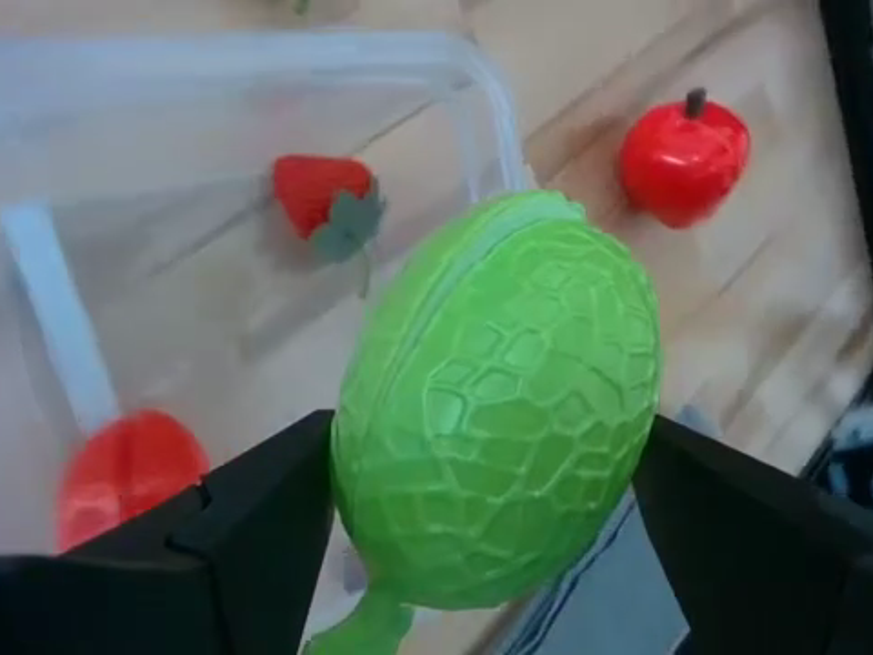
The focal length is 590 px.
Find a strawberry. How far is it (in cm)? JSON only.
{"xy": [311, 179], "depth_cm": 20.8}
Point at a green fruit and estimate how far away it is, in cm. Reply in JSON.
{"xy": [497, 406], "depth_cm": 7.8}
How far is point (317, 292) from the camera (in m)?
0.23
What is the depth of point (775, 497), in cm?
7.1
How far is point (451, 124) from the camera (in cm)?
25.0
